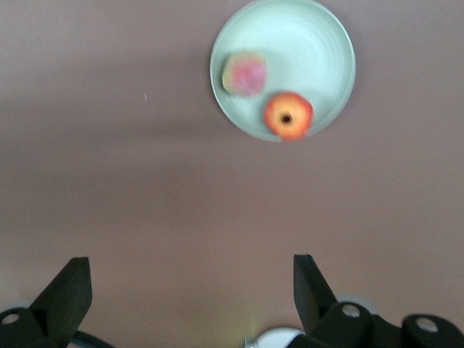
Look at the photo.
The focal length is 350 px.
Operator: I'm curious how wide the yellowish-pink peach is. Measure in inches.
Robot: approx. 2.8 inches
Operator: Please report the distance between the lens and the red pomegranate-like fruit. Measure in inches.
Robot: approx. 21.7 inches
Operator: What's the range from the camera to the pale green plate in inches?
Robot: approx. 21.4 inches
